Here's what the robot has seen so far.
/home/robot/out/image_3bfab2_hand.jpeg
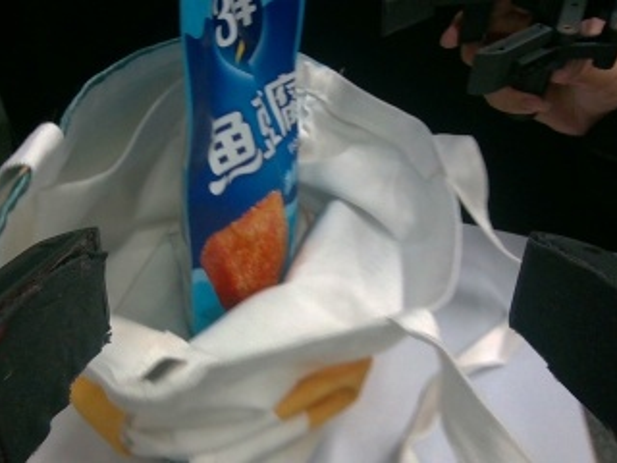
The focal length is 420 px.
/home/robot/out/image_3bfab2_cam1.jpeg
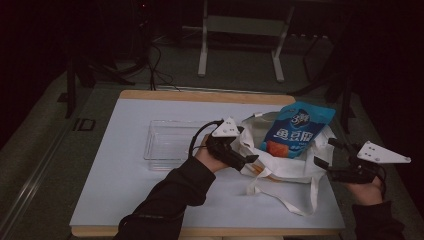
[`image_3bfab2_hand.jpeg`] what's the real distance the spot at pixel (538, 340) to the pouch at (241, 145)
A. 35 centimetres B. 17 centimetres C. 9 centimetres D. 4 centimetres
B
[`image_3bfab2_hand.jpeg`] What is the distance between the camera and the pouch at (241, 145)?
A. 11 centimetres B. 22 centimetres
B
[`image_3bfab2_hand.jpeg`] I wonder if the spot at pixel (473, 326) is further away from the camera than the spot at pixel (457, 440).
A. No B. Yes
B
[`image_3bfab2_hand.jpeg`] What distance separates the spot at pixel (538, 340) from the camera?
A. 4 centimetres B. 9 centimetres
B
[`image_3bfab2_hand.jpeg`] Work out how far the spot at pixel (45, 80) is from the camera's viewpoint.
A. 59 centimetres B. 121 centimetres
B
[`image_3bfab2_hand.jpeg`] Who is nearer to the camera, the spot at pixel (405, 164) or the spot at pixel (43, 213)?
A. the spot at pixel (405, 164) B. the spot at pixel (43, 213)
B
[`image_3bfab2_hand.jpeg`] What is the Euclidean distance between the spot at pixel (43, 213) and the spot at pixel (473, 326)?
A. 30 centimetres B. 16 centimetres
A
